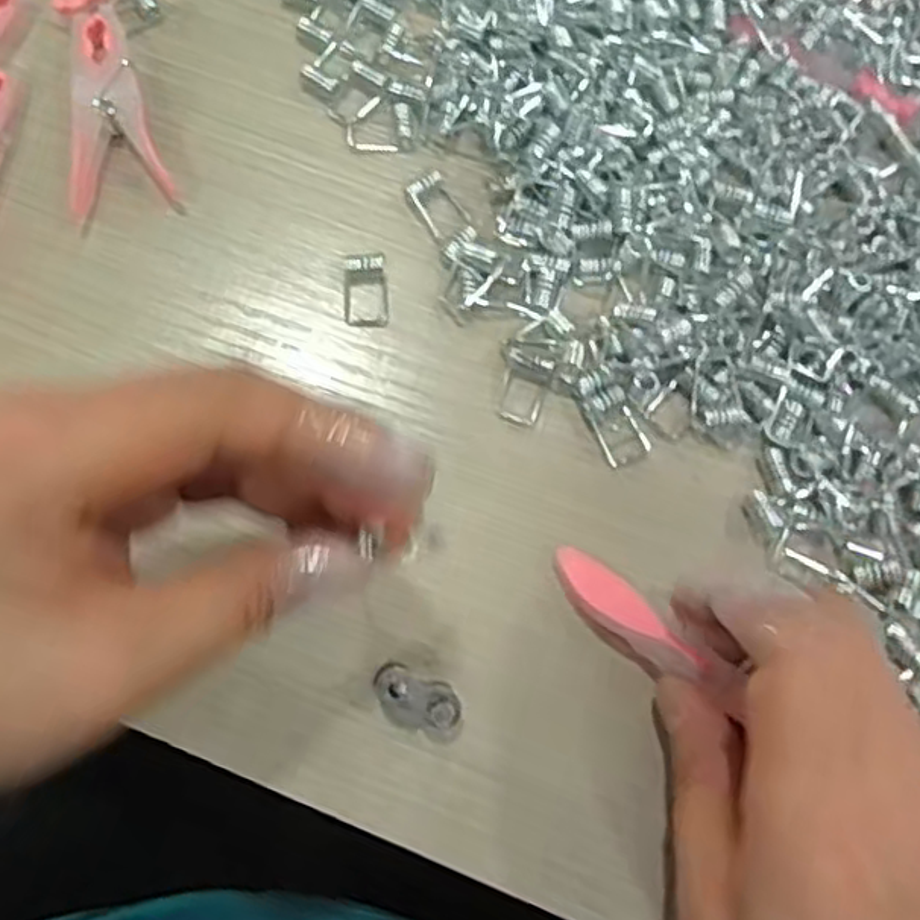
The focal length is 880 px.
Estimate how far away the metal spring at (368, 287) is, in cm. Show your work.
Edges: (364, 254), (366, 329)
True size ≈ 2.4 cm
Size in pixels = √((366 − 364)² + (329 − 254)²) = 75 px
Depth = focal length × true size ÷ size in pixels = 880 × 2.4 ÷ 75 = 28.2 cm
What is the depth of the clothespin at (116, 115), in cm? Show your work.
Edges: (77, 14), (177, 206)
True size ≈ 7.4 cm
Size in pixels = √((177 − 77)² + (206 − 14)²) = 216 px
Depth = focal length × true size ÷ size in pixels = 880 × 7.4 ÷ 216 = 30.1 cm
